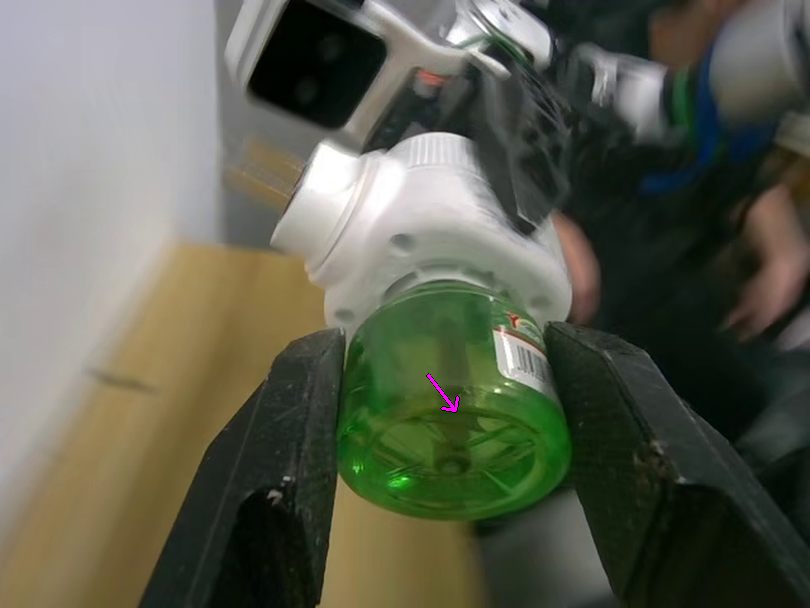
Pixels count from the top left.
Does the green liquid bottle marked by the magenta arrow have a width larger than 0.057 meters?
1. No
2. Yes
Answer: 1
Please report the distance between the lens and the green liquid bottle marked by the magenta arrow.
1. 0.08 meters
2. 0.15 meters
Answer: 1
